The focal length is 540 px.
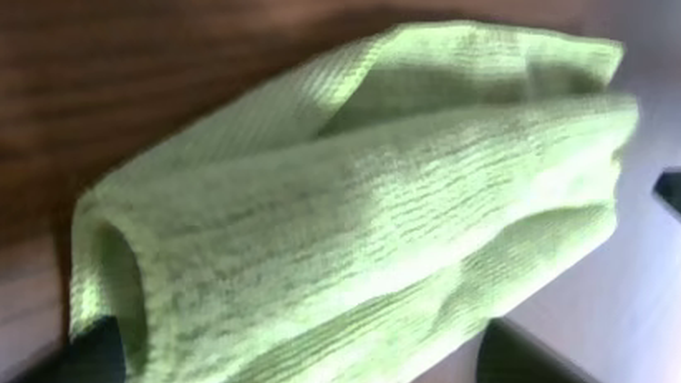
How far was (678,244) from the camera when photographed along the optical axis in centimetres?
66.8

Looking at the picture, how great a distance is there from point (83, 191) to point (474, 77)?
5.84 inches

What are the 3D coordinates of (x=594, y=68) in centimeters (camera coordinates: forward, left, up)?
(29.9, -13.6, 6.7)

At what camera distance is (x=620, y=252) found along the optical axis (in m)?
0.466

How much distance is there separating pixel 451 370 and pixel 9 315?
20.3 centimetres

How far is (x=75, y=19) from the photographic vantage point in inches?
3.95

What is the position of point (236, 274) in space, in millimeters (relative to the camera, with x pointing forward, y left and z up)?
(101, 20, -15)

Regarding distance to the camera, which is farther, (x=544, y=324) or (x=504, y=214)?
(x=544, y=324)

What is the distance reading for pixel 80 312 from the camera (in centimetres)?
11.0

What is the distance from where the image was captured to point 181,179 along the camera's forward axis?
0.104 meters

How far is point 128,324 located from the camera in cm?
10.8

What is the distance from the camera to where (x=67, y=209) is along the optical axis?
10.7cm

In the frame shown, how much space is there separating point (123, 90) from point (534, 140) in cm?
14.4

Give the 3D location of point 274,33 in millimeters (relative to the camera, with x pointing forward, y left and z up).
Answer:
(139, 18, 42)

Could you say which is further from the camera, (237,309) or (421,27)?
(421,27)

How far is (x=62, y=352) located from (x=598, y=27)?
1.139 ft

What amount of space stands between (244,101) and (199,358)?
0.062 meters

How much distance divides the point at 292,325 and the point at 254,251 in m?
0.022

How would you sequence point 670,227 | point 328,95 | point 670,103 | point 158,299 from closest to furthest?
1. point 158,299
2. point 328,95
3. point 670,103
4. point 670,227

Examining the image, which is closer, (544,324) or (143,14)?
(143,14)

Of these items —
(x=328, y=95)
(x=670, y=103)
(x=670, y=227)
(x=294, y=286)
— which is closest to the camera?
(x=294, y=286)

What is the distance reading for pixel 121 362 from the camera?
9.6 centimetres

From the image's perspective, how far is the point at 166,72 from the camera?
118 millimetres
